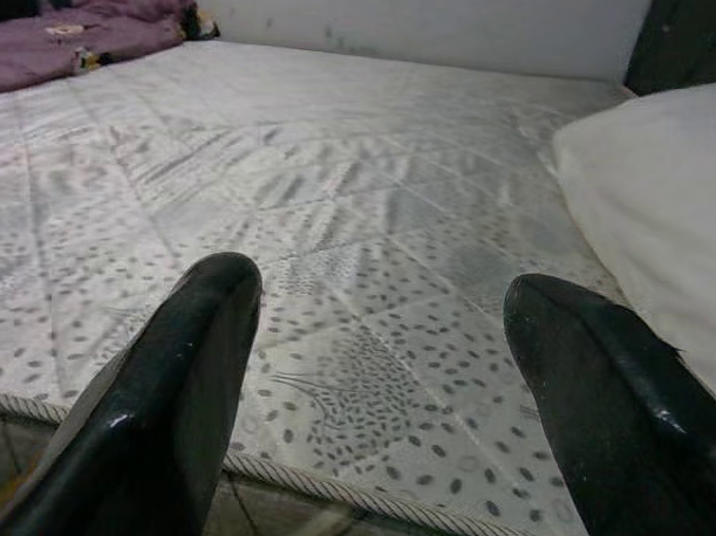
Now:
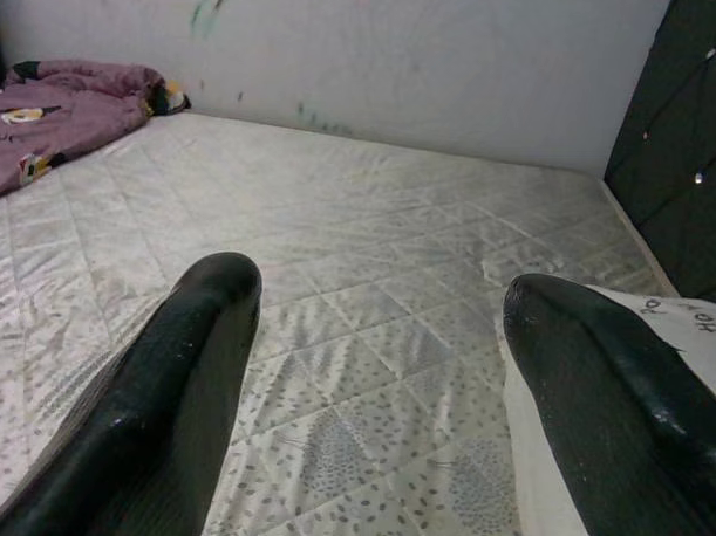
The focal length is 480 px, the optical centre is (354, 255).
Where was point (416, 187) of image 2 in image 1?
[446, 85]
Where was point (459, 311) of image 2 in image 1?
[505, 148]
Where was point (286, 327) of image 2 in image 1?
[349, 149]
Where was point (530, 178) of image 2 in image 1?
[552, 83]
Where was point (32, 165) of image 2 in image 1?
[84, 58]
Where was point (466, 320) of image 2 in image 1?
[513, 152]
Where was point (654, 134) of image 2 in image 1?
[675, 20]
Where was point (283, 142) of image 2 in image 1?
[313, 58]
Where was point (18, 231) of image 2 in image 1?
[83, 95]
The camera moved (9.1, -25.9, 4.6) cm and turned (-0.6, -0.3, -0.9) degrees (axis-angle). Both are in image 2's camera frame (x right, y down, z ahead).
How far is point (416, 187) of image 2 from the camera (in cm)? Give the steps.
Same point in image 1: (446, 85)
Lens distortion: small
Corrected for the turn = (446, 85) rotated by (0.6, 0.3, 0.9) degrees = (452, 81)
Disparity in y = 81 − 187 = -106 px
Pixels from centre = 81 − 255 = -174 px
Depth = (focal length × move down − pixels from centre × move ahead) ÷ disparity = (480 × (-25.9) − (-174) × 4.6) ÷ (-106) = (-12432 − (-800.4)) ÷ (-106) = -11631.6 ÷ (-106) = 109.7 cm
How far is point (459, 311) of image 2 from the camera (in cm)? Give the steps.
Same point in image 1: (505, 148)
Lens distortion: small
Corrected for the turn = (505, 148) rotated by (0.6, 0.3, 0.9) degrees = (510, 145)
Disparity in y = 145 − 311 = -166 px
Pixels from centre = 145 − 255 = -110 px
Depth = (focal length × move down − pixels from centre × move ahead) ÷ disparity = (480 × (-25.9) − (-110) × 4.6) ÷ (-166) = (-12432 − (-506)) ÷ (-166) = -11926 ÷ (-166) = 71.8 cm
